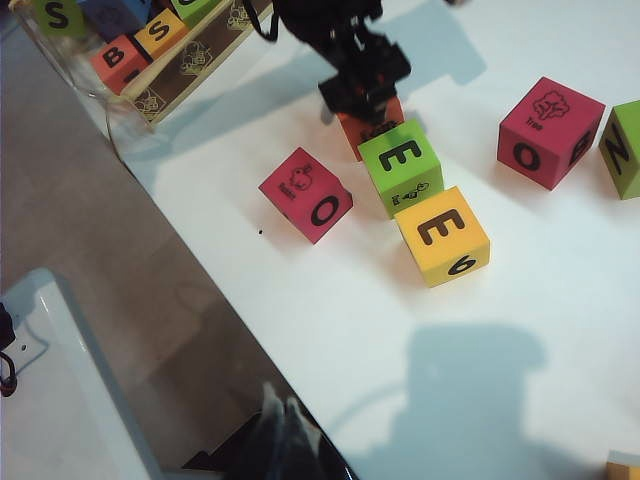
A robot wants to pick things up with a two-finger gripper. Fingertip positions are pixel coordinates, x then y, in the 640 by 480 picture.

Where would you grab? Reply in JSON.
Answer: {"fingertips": [[257, 207], [346, 221]]}

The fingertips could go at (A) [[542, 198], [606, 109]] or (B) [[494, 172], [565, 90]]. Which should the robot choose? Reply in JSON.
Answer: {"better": "B", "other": "blocked"}

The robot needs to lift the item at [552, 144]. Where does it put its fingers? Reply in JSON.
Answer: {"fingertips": [[506, 105], [592, 173]]}

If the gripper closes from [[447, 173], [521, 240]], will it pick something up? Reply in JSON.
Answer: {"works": false, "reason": "slips"}

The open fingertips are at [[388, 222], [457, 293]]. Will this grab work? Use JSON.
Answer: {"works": true}

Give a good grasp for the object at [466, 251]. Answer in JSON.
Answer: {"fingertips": [[398, 262], [487, 222]]}

